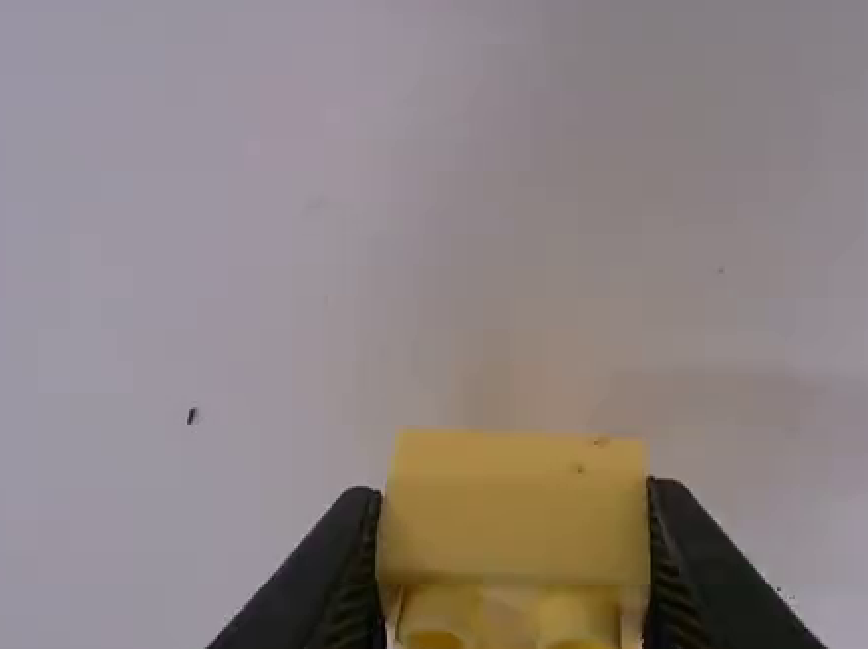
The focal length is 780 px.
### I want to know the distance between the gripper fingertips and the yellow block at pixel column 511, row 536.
0.007m.

